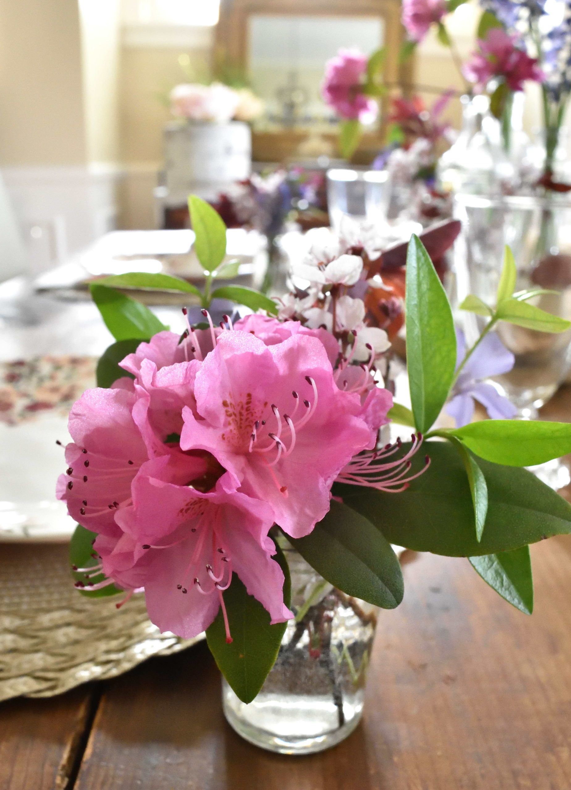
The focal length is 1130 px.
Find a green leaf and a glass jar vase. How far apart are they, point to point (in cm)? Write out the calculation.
Green leaf: at (427, 336), depth ~ 43.3 cm
Glass jar vase: at (311, 671), depth ~ 47.3 cm
Offset across the image ~ 14.4 cm
Depth offset = 47.3 - 43.3 = 4.0 cm
Distance = sqrt(offset across the image**2 + depth offset**2) = sqrt(14.4**2 + 4.0**2) = 14.9 cm
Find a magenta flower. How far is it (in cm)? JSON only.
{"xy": [277, 423], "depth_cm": 40.0}
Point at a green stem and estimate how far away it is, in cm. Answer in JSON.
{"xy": [474, 347], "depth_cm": 49.1}
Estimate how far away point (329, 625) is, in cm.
47.4
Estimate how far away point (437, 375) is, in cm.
43.7
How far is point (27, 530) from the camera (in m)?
0.57
